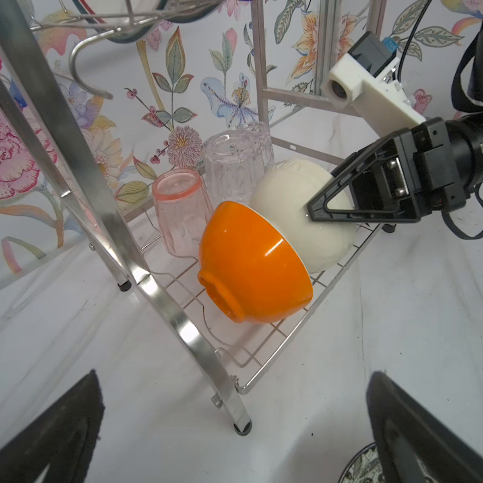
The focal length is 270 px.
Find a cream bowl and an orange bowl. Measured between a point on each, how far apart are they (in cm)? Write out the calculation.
Cream bowl: pixel (320, 240), depth ≈ 23.4 cm
Orange bowl: pixel (253, 275), depth ≈ 20.5 cm
Offset across the image ≈ 6.5 cm
Depth offset = 23.4 - 20.5 = 2.9 cm
Straight-line distance = sqrt(offset across the image^2 + depth offset^2) = sqrt(6.5^2 + 2.9^2) = 7.1 cm
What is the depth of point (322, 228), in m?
0.233
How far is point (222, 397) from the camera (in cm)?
18.7
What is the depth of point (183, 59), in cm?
52.1
